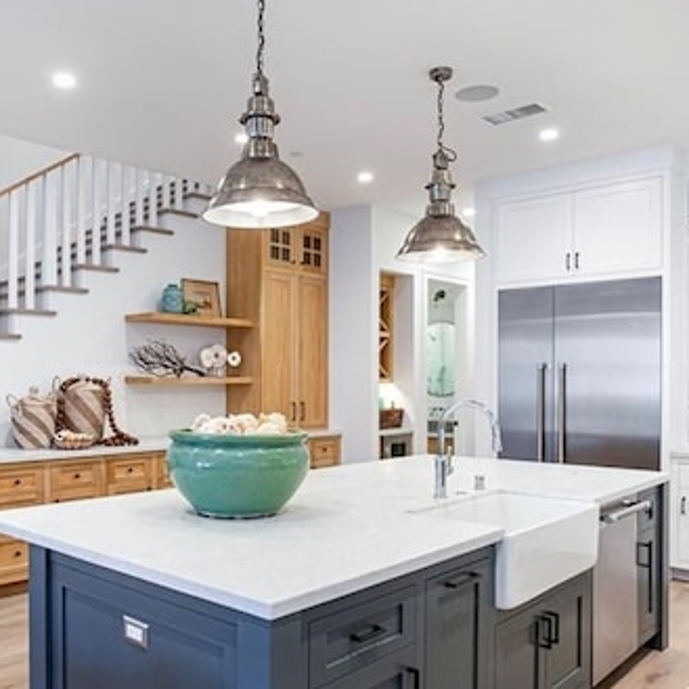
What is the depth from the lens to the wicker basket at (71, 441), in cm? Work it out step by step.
Edges: (52, 440), (95, 440)
Real size parallel to the image plane ≈ 28.4 cm
Size in pixels = 95 - 52 = 43 px
Focal length ≈ 740 px
Depth = focal length × real size / size in pixels = 740 × 28.4 / 43 = 488.7 cm
